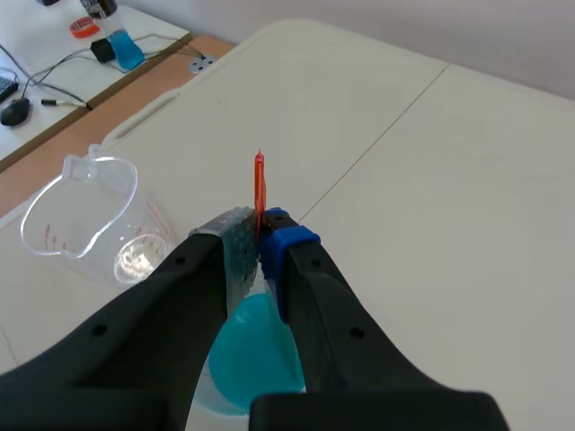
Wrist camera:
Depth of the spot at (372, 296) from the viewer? 0.282 m
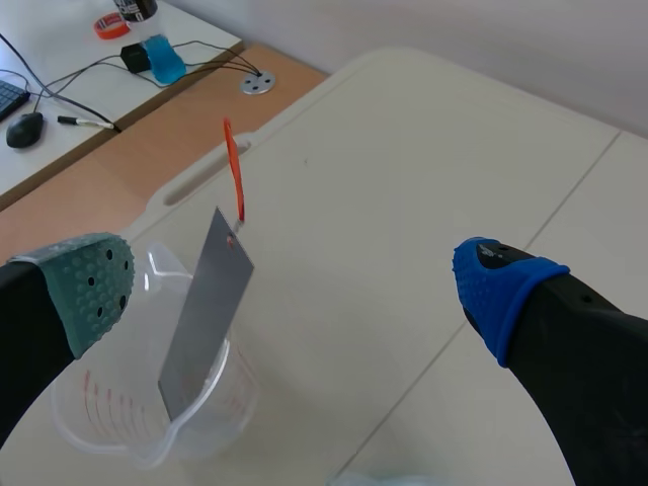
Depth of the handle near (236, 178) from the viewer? 0.376 m
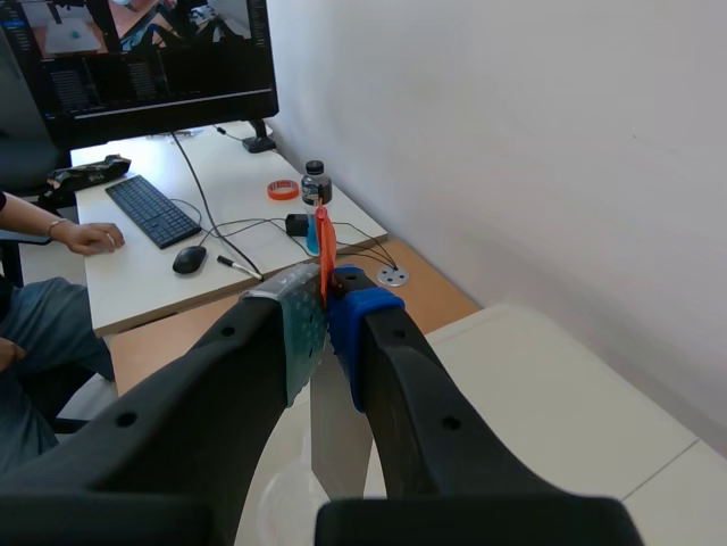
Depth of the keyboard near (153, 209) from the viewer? 1.205 m
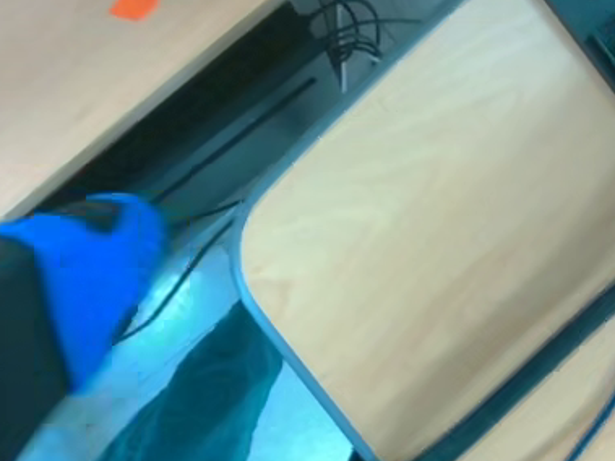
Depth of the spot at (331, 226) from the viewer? 0.376 m
